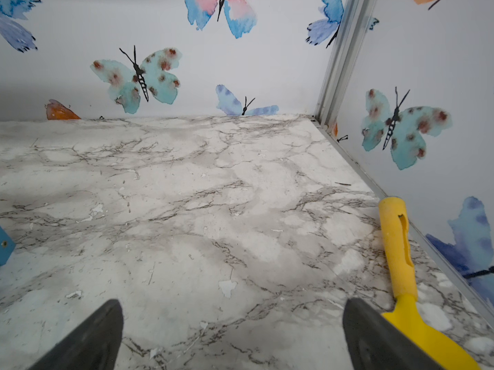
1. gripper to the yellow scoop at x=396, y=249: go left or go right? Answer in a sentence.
In this image, the yellow scoop at x=396, y=249 sits on the gripper's right.
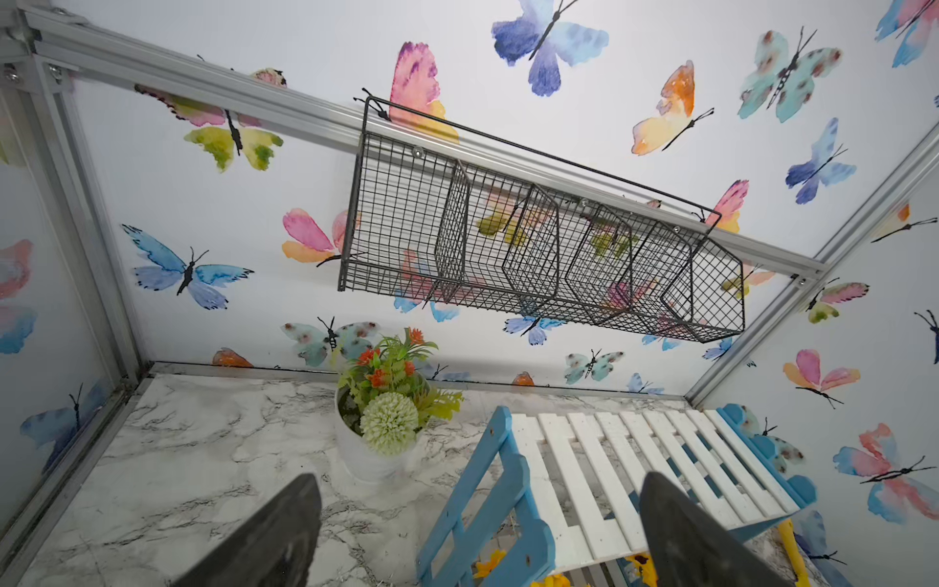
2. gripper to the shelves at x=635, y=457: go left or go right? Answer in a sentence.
In this image, the shelves at x=635, y=457 sits on the gripper's right.
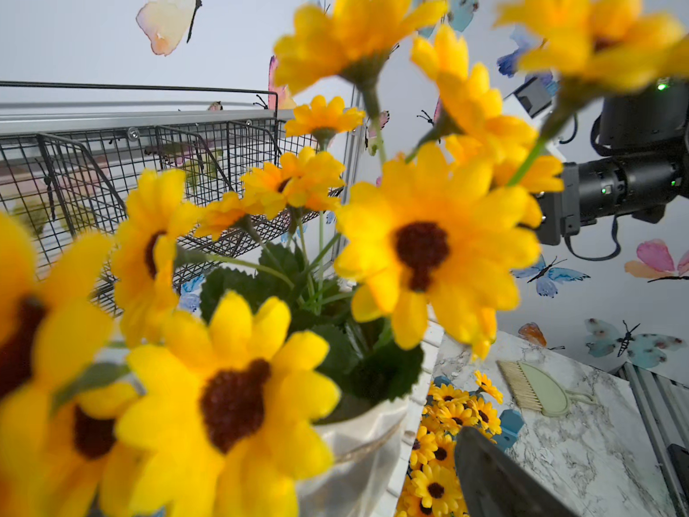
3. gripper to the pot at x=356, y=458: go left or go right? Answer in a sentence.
In this image, the pot at x=356, y=458 sits on the gripper's right.
